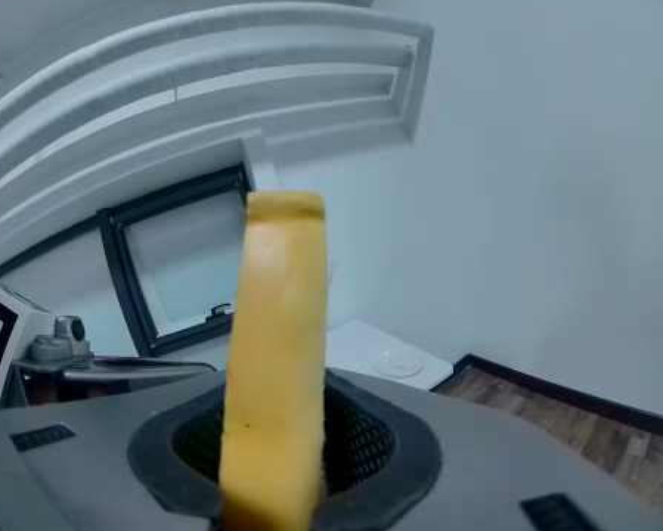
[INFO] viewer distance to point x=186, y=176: 106 cm.
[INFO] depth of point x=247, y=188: 119 cm.
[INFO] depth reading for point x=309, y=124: 108 cm.
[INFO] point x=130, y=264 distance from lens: 99 cm.
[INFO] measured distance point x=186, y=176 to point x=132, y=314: 88 cm.
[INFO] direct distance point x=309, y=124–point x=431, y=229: 92 cm.
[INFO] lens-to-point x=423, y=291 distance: 129 cm.
